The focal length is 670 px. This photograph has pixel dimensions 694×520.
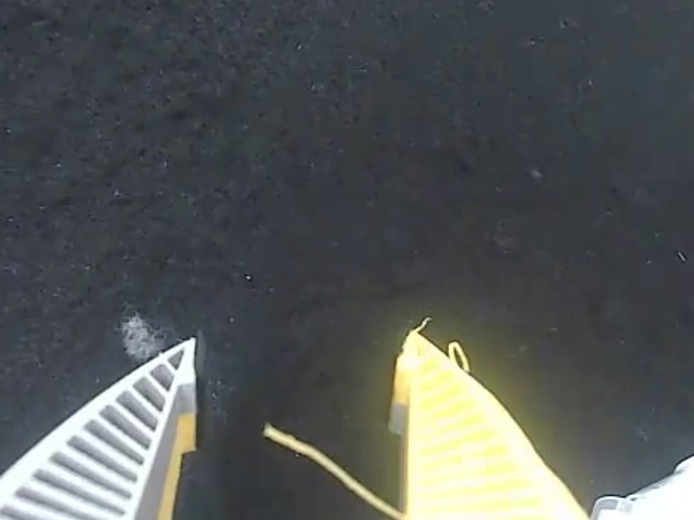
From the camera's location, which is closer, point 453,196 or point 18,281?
point 18,281

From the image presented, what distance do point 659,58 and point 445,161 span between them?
0.123m

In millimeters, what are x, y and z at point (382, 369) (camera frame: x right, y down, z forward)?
(10, 30, 190)

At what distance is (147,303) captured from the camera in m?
0.169

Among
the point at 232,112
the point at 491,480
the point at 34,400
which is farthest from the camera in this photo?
the point at 232,112

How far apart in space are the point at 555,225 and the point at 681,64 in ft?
0.365

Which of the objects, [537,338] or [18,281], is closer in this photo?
[18,281]

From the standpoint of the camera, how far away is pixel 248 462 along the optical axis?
0.167 metres

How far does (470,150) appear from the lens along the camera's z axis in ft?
0.755

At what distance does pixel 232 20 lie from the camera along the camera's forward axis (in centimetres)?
20.8

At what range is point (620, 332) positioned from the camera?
229 mm

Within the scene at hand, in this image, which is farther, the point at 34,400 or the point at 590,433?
the point at 590,433

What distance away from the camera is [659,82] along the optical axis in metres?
0.282

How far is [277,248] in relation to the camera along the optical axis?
0.189m

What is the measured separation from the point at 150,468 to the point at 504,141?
6.89 inches

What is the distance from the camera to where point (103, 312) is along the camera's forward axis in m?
0.164

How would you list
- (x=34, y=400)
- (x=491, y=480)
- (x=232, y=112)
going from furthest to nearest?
(x=232, y=112)
(x=34, y=400)
(x=491, y=480)

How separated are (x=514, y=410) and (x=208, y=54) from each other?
0.139m

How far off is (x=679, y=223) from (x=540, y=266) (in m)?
0.068

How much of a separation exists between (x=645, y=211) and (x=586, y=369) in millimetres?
70

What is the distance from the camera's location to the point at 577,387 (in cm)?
21.5

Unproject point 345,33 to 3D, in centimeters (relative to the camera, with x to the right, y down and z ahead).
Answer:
(-0.1, -7.5, 22.5)

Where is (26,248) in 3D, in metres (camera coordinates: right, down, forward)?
(-0.080, -0.003, 0.162)
